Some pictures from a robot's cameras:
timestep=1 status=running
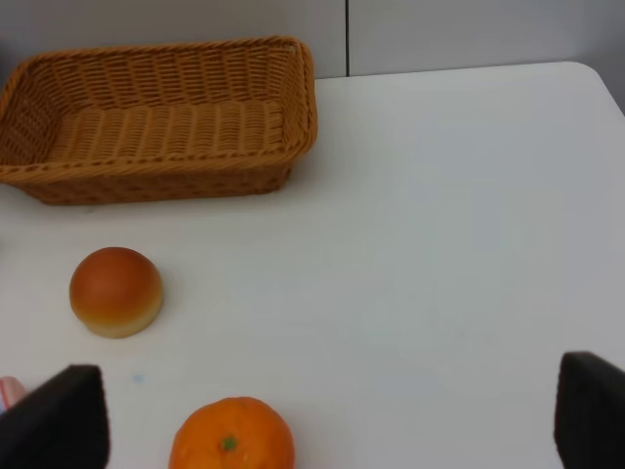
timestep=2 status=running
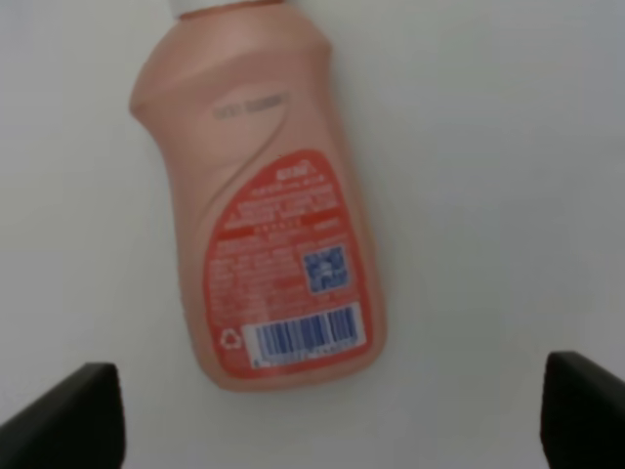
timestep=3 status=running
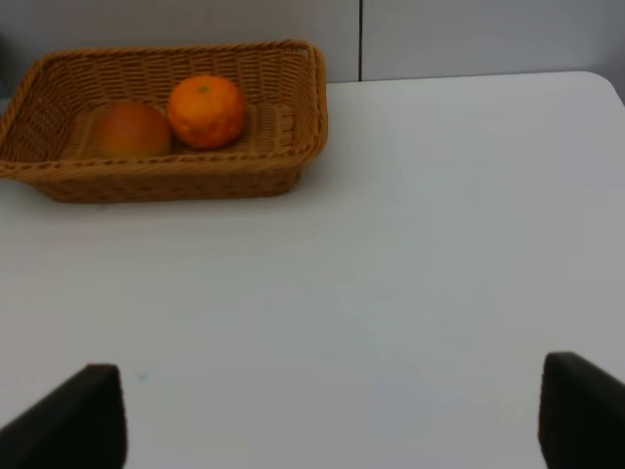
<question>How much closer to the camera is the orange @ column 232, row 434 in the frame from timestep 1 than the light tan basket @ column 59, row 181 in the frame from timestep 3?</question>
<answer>166 mm</answer>
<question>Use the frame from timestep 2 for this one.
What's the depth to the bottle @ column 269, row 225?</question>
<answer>approximately 148 mm</answer>
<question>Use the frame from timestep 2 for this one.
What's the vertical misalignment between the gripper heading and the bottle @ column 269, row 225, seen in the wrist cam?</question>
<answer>21 mm up</answer>
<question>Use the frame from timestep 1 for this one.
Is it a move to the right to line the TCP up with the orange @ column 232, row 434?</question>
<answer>no</answer>
